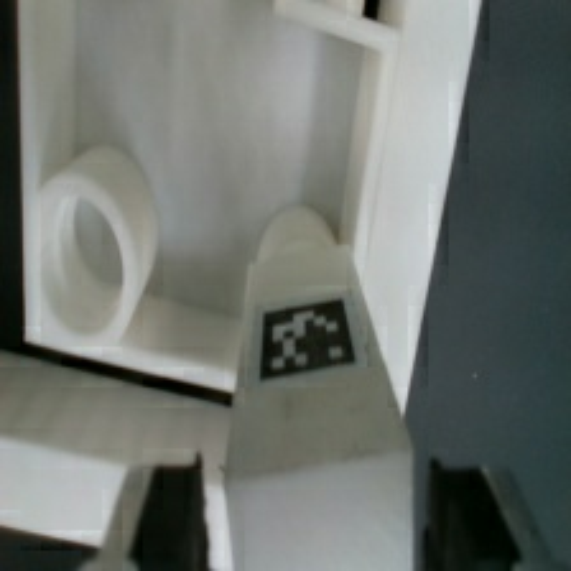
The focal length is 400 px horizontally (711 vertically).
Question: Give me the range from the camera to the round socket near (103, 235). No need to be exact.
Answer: 15 cm

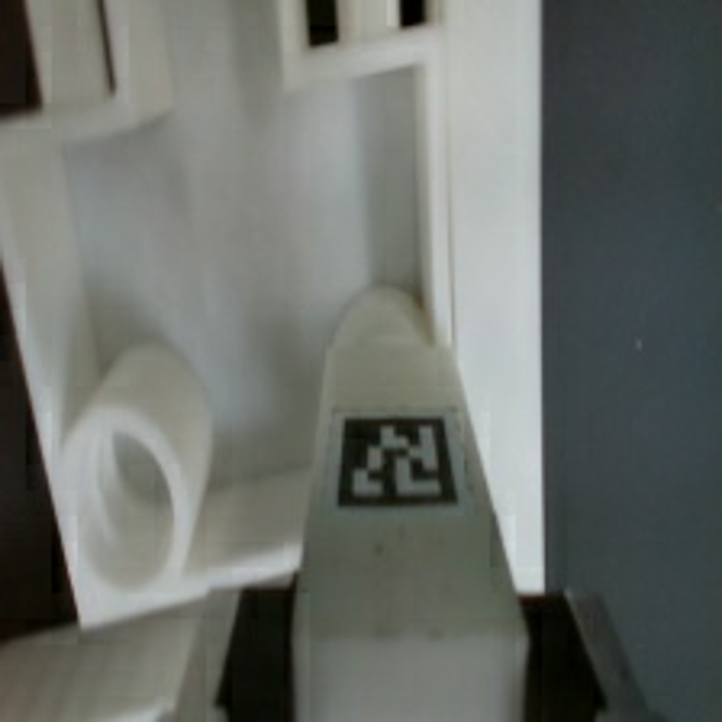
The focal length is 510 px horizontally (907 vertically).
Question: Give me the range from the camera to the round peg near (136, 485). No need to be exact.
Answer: 15 cm

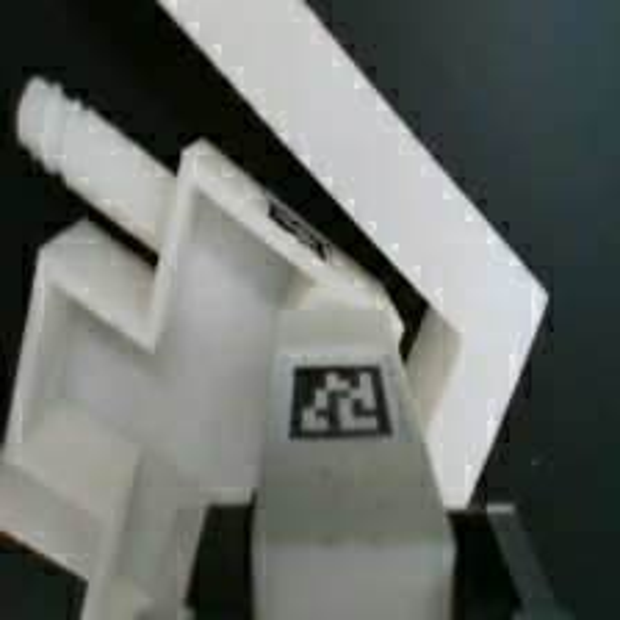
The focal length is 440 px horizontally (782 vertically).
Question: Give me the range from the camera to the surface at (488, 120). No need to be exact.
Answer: 16 cm

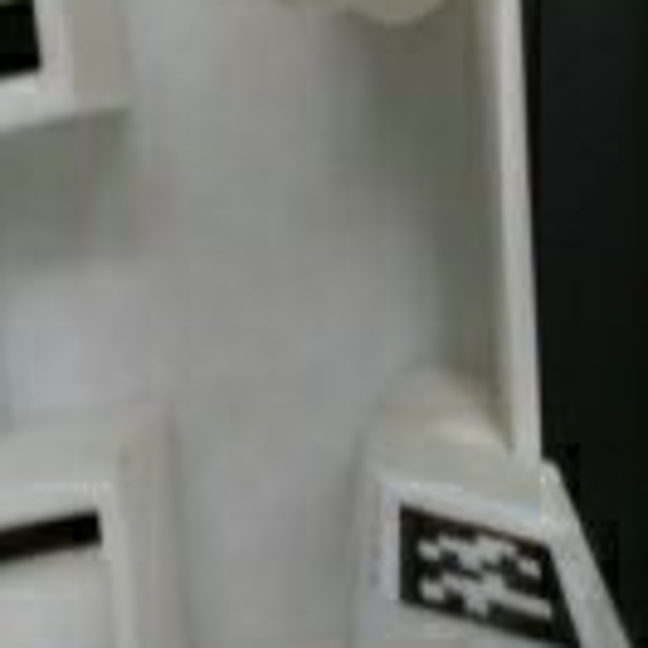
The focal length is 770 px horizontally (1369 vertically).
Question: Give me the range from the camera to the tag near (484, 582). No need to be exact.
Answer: 9 cm

